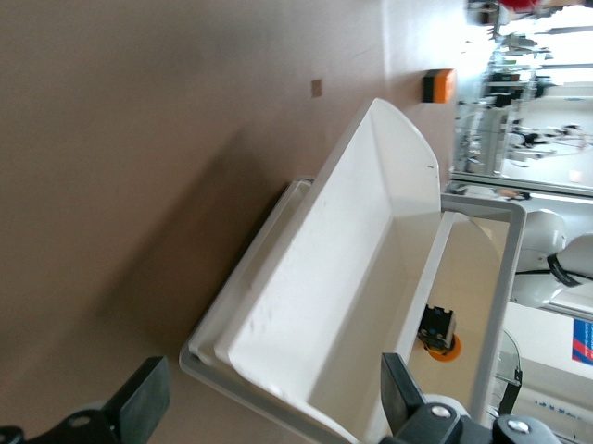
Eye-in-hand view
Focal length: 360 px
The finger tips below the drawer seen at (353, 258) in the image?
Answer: yes
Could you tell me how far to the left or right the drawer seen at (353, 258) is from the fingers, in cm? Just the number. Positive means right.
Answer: 6.6
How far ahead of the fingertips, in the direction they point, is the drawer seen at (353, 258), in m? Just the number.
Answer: 0.208
